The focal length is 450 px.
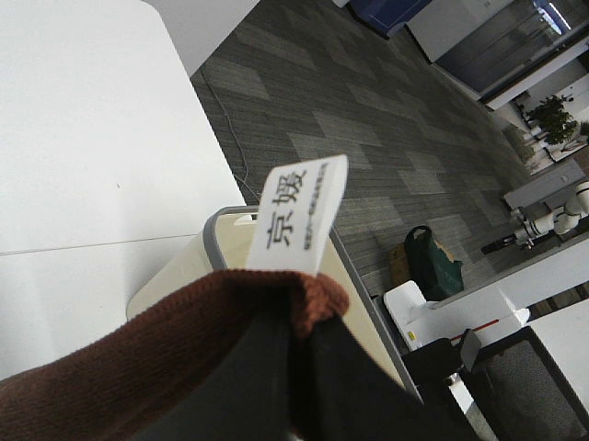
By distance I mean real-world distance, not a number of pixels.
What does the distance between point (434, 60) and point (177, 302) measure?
7.674m

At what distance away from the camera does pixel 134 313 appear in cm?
59.4

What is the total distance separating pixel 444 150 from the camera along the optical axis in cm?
520.9

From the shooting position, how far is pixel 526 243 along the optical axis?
199.6 centimetres

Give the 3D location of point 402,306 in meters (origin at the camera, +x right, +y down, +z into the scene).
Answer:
(0.505, 0.489, 2.097)

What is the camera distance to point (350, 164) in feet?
10.737

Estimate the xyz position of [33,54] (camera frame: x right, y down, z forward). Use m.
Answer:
(-0.414, -0.233, 0.733)

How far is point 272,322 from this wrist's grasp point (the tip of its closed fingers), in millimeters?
26

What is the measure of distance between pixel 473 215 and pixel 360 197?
2.075 metres

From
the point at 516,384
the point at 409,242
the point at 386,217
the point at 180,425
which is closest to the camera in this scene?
the point at 180,425

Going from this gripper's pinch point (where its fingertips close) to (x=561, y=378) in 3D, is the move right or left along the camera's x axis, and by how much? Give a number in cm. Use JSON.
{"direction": "right", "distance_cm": 81.0}

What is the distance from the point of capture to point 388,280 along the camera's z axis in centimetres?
275.6

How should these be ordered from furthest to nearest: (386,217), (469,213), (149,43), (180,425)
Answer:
(469,213)
(386,217)
(149,43)
(180,425)

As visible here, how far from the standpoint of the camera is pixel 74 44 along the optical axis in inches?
31.99

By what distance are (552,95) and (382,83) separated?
3601mm

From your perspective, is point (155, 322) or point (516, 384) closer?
point (155, 322)

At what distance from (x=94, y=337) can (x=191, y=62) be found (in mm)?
1102

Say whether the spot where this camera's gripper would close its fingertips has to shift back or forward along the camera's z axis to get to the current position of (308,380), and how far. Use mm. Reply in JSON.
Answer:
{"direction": "back", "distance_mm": 32}

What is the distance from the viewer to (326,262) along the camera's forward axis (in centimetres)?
69.4

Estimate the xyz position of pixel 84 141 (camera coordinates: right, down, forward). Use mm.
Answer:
(-325, -93, 713)

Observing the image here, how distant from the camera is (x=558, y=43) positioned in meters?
6.881

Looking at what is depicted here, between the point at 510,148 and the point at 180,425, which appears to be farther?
the point at 510,148

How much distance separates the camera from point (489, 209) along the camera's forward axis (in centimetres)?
513.7

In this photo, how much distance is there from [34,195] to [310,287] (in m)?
0.610

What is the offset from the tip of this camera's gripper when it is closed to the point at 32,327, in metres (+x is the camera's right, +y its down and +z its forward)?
(-0.294, 0.113, 0.398)

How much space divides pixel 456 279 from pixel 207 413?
105.68 inches

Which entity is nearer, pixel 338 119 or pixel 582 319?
pixel 582 319
